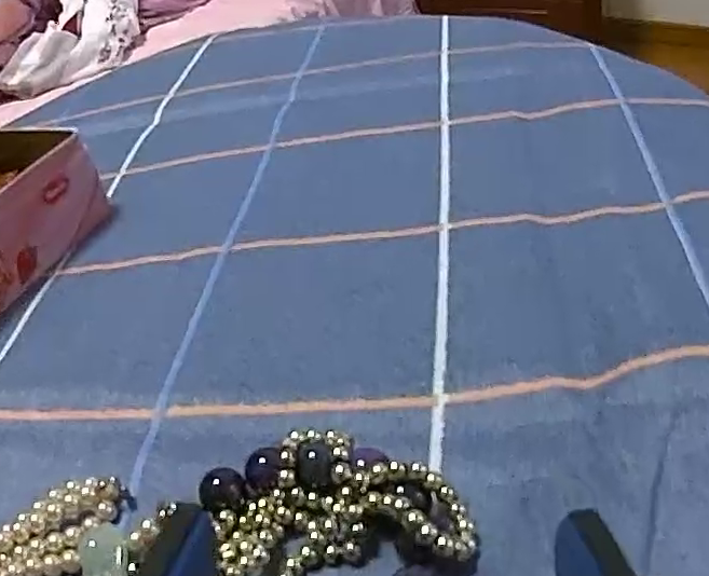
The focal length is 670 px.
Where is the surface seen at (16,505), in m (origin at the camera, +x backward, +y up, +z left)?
(-0.190, -0.069, 0.113)

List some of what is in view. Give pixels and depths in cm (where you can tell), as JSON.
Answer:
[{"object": "blue checked cloth", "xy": [505, 264], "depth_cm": 23.5}, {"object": "silver bead strand", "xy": [354, 512]}]

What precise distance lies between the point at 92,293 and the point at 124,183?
9.8 cm

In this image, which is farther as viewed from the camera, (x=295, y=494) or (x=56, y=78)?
(x=56, y=78)

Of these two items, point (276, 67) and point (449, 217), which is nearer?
point (449, 217)

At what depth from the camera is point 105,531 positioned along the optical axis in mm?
166

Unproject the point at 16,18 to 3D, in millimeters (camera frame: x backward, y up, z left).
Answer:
(-1052, 516, 628)

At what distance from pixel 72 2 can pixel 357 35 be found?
0.92 meters

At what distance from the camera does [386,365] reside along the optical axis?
21.0cm

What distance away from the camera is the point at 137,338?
24.5 centimetres

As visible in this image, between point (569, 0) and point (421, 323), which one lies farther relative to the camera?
point (569, 0)

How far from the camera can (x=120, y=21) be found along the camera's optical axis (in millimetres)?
1093

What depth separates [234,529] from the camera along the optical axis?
0.17 meters

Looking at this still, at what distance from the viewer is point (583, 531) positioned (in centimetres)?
9.8

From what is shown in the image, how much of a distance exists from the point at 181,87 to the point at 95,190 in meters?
0.14

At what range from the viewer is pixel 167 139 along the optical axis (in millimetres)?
379

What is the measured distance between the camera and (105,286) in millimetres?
277

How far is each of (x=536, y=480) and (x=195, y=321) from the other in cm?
14.1
